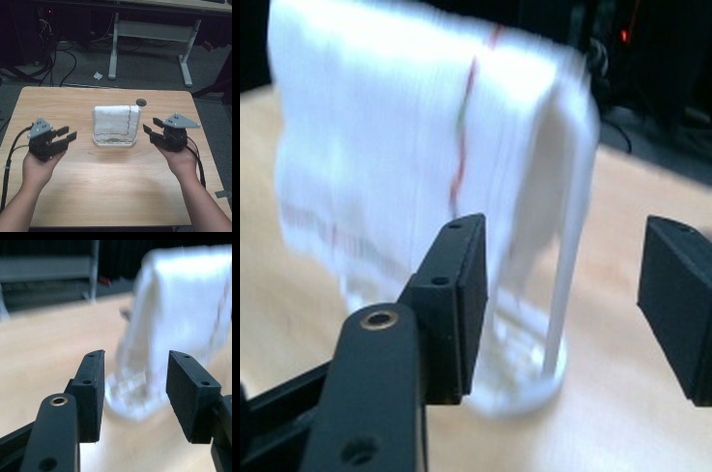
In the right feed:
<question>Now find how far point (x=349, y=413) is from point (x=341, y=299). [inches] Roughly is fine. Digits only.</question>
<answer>11</answer>
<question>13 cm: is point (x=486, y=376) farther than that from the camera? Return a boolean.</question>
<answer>True</answer>
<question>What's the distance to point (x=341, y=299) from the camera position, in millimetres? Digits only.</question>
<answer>320</answer>
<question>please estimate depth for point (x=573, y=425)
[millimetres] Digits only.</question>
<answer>245</answer>
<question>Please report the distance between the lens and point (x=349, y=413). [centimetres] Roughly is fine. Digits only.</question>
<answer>5</answer>
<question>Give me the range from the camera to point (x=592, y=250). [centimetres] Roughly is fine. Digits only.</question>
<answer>35</answer>
